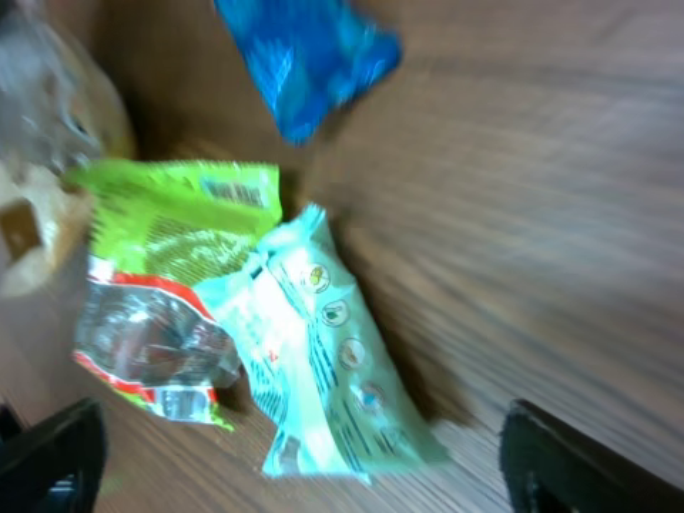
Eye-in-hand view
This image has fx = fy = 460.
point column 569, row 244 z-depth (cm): 17.7
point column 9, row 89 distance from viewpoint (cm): 27.0
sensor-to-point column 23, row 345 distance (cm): 43.9
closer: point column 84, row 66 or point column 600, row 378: point column 600, row 378
